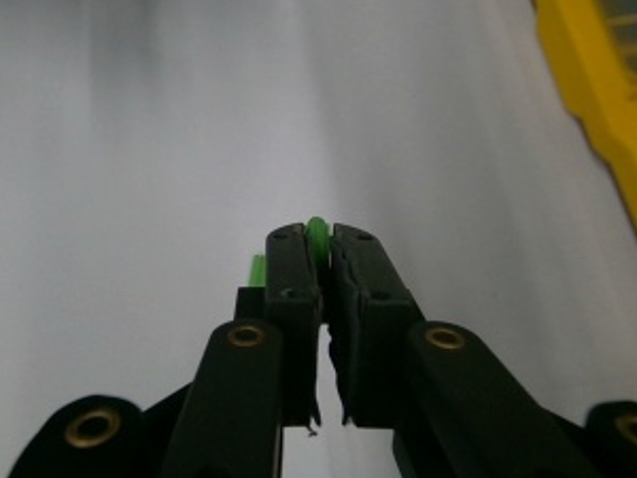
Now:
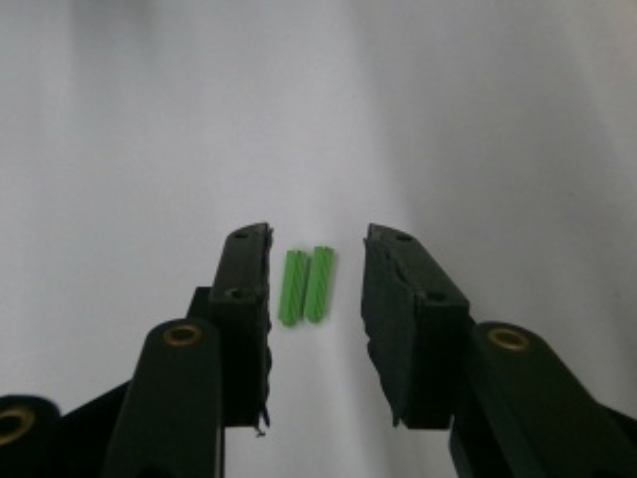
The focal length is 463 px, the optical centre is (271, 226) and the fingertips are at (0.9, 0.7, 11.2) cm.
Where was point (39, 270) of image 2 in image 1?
[61, 265]
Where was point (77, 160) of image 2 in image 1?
[92, 171]
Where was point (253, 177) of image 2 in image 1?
[233, 187]
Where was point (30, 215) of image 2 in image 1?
[54, 218]
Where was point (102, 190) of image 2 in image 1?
[113, 197]
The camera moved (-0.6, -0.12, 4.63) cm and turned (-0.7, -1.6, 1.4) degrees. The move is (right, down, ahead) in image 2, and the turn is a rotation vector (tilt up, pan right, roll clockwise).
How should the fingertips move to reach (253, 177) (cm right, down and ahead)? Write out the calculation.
Match in image 1: (233, 187)
Lens distortion: small
Without the rotation = (233, 187) rotated by (0.7, 1.6, -1.4) degrees = (245, 182)
Shift in x = 245 − 253 = -8 px, too small to triangulate
Depth ≈ 17.3 cm
Right of the camera = (x − centre x) × depth / focal length = (253 − 271) × 17.3 / 463 = -0.7 cm
Down from the camera = (y − centre y) × depth / focal length = (177 − 226) × 17.3 / 463 = -1.8 cm
From the fingertips = (right, down, depth) − fingertips = (-0.7, -1.8, 17.3) − (0.9, 0.7, 11.2) = (-1.6, -2.5, 6.1) cm
Would the fingertips close on that exact spot? no
